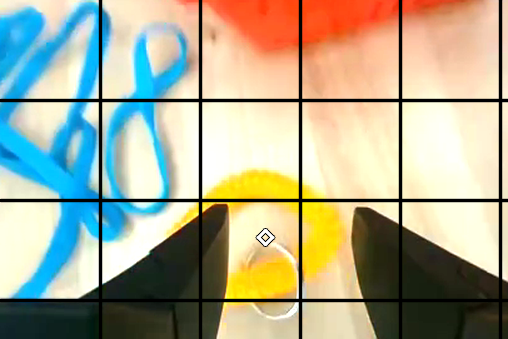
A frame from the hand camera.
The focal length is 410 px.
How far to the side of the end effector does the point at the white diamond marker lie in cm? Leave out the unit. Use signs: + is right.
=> -0.4
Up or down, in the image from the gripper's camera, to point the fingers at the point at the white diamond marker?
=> down
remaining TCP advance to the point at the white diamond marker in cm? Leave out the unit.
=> 3.3
